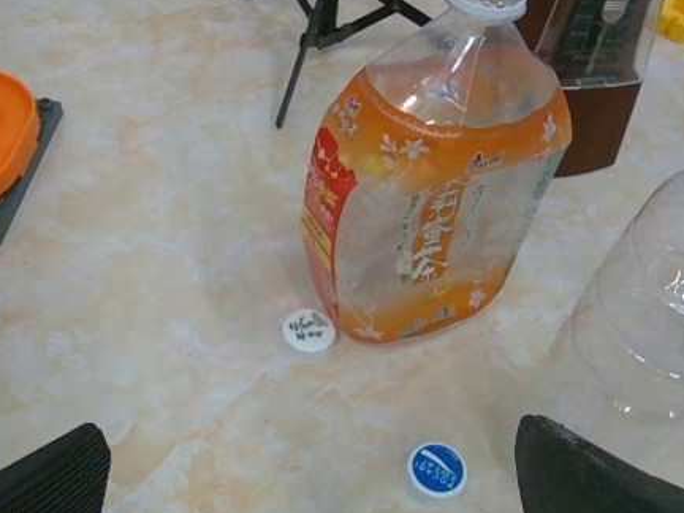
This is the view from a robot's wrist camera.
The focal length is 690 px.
In a mirror-image copy of this photo, is the white cap located at column 309, row 331 to the right or left of the blue cap located at column 434, row 469?
(1) left (2) right
(2)
Would light from a torch held at the white cap located at column 309, row 331 have to travel left or right across the picture to reach the blue cap located at column 434, row 469?
(1) right (2) left
(1)
If pixel rows were numbered from the bottom of the photo upward, which of the squat orange-liquid bottle located at column 444, row 133 or the white cap located at column 309, row 331 would sit on a lower-numbered row?
(1) the white cap (2) the squat orange-liquid bottle
(1)
Reading the picture as a north-up map, is the squat orange-liquid bottle located at column 444, row 133 further north than the blue cap located at column 434, row 469?
(1) yes (2) no
(1)
